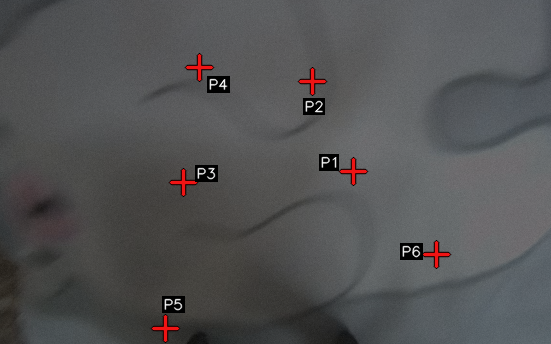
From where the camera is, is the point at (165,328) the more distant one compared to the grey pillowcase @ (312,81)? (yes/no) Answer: Yes
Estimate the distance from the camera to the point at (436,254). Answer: 9.4 cm
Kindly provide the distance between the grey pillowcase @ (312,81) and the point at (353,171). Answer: 2.5 cm
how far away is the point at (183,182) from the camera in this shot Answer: 9.6 cm
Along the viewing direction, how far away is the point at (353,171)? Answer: 9.0 cm
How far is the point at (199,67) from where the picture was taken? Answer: 8.8 cm
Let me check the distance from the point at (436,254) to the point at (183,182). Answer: 7.6 cm
